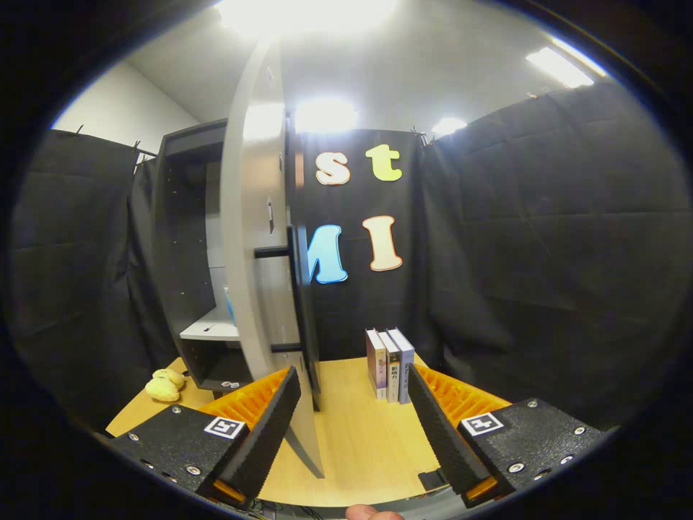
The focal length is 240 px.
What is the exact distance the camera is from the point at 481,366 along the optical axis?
30.77 inches

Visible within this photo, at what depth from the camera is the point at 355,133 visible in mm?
1114

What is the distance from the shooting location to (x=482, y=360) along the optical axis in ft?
2.583

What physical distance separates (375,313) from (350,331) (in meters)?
0.155

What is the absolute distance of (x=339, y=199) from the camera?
1091mm

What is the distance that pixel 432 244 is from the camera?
3.447 feet

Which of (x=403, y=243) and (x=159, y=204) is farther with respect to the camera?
(x=403, y=243)

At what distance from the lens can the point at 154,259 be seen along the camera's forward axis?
41.8cm

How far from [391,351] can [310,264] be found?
25.90 inches

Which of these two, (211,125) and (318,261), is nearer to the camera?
(211,125)

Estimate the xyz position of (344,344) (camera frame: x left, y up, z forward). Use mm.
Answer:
(12, -461, 1070)

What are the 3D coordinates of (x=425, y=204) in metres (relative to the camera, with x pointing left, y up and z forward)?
(-0.383, 0.318, 1.085)

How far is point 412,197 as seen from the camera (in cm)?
111.6

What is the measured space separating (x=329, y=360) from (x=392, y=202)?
0.937m

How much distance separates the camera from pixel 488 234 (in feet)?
2.616

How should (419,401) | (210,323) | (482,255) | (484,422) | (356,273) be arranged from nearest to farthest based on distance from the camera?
(484,422), (419,401), (210,323), (482,255), (356,273)

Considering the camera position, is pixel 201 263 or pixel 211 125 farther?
pixel 201 263

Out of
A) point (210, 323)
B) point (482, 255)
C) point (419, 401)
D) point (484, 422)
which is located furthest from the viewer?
point (482, 255)

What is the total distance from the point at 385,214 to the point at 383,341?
28.52 inches

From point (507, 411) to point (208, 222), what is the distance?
0.877 meters

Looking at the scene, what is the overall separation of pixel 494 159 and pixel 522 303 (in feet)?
2.042

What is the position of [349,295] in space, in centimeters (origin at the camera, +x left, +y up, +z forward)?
(-1.1, -18.4, 107.3)

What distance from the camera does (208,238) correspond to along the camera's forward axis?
716 millimetres
